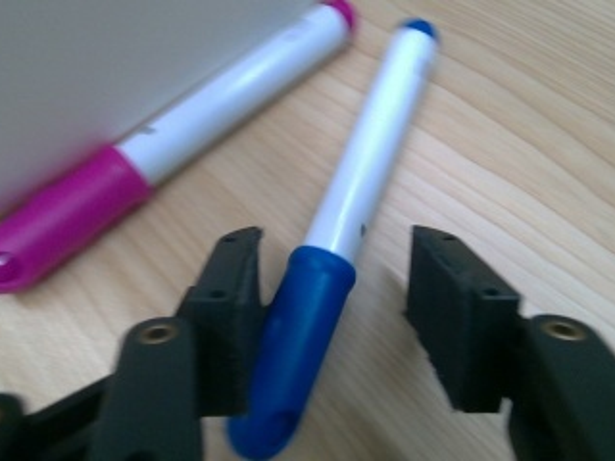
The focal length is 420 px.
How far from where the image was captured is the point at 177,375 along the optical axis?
0.182ft

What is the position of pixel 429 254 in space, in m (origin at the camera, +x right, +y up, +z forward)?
(0.023, -0.005, 0.081)

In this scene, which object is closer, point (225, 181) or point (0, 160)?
point (0, 160)

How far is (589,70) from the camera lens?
14.4 centimetres

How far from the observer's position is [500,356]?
6.9 cm

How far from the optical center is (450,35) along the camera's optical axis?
15.0cm

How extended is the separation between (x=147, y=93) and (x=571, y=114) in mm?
131

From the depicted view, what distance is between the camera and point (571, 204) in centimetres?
12.3

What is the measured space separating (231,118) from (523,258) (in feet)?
0.30

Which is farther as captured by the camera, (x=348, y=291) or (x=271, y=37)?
(x=271, y=37)

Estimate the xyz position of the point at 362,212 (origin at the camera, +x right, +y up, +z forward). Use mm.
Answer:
(15, 5, 112)

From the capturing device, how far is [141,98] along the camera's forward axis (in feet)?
0.36

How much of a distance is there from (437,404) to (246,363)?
0.177ft

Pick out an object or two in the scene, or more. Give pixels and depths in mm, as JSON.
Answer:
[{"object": "blue marker", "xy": [346, 210], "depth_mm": 110}, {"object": "pink marker", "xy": [133, 164], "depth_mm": 109}]

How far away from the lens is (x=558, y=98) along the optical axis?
139 mm

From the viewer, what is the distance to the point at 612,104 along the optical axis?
13.8 cm

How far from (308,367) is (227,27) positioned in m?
0.09
